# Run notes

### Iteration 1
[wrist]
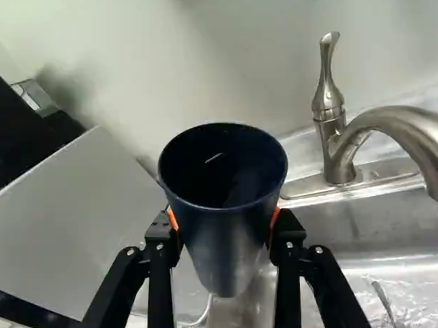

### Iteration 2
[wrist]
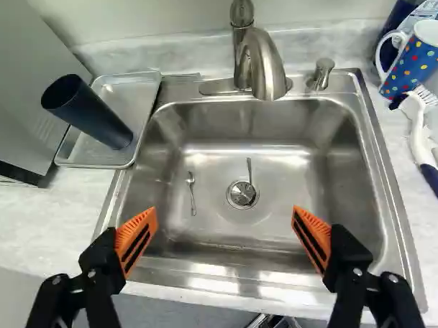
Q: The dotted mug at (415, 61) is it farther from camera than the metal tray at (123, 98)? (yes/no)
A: no
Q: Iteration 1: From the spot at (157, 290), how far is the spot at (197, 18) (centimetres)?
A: roughly 42.3 cm
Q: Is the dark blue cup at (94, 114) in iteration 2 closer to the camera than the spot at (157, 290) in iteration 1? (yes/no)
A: no
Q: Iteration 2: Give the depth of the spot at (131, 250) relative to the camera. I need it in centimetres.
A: roughly 13.3 cm
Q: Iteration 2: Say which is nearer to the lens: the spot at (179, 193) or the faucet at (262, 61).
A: the faucet at (262, 61)
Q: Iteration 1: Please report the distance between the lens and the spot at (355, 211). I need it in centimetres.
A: roughly 33.7 cm
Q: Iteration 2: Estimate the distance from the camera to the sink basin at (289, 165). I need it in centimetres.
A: roughly 58.5 cm
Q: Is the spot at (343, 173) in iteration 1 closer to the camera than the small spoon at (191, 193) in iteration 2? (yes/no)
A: yes
